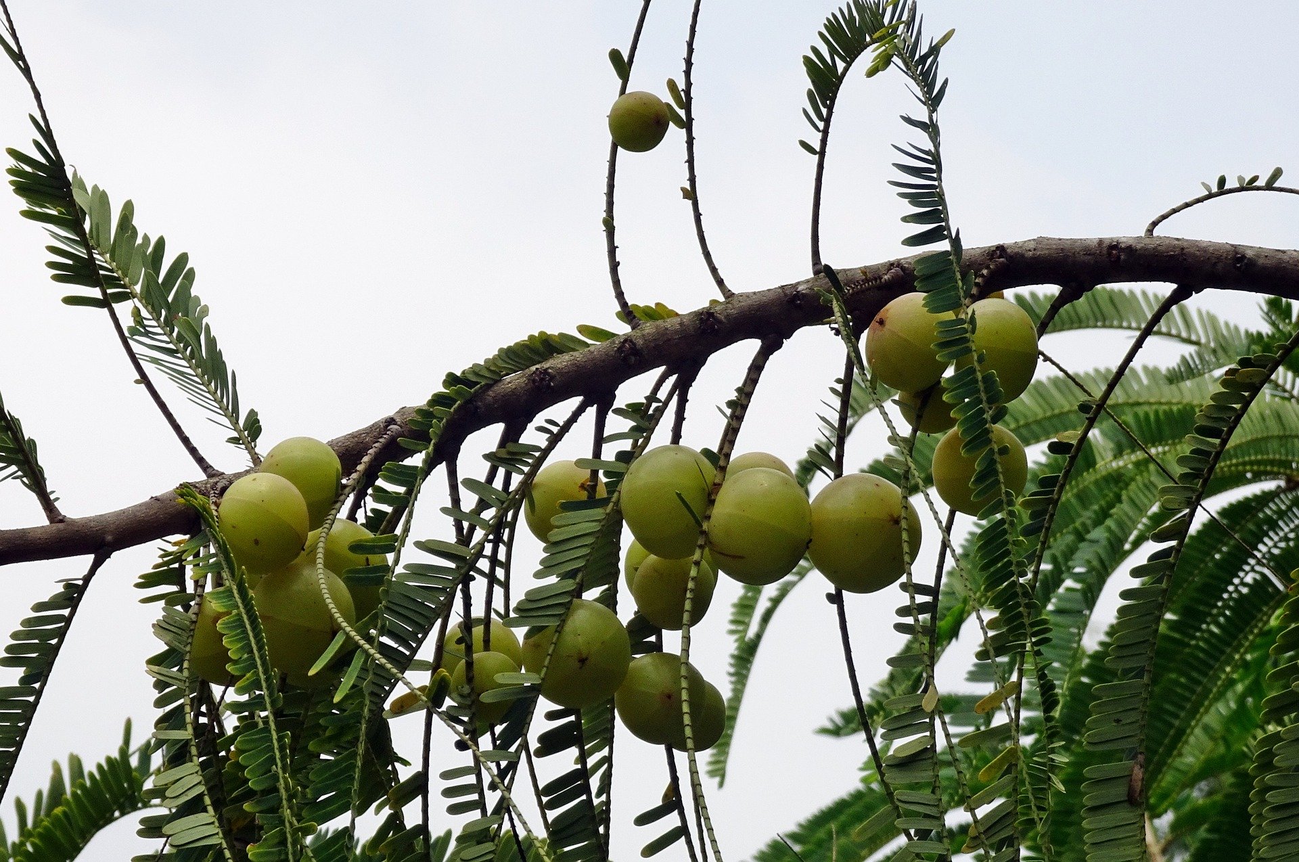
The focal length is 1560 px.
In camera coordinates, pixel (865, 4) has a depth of 0.425 metres.
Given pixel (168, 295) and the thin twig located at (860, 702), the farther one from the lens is pixel (168, 295).
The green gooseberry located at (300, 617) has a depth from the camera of 0.392 metres.
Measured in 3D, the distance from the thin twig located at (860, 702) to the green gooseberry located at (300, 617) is 0.142 metres.
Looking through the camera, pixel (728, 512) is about 0.383 metres away.
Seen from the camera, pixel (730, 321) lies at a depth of 0.439 metres.
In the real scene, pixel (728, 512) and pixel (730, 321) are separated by 0.076 metres, point to point.
